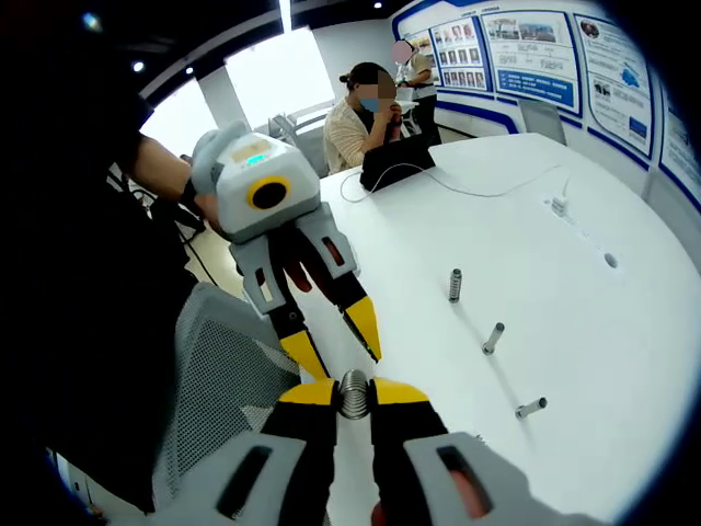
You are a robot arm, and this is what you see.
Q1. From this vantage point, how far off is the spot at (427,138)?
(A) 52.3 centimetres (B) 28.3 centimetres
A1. A

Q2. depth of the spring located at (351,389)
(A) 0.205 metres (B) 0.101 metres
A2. B

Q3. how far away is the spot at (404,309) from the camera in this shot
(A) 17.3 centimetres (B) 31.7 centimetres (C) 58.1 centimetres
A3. B

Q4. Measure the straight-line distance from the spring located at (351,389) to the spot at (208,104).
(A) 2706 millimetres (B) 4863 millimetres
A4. B

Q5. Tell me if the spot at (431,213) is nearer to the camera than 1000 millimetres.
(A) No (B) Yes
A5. B

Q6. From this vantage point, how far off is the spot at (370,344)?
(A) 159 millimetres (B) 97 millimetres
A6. A

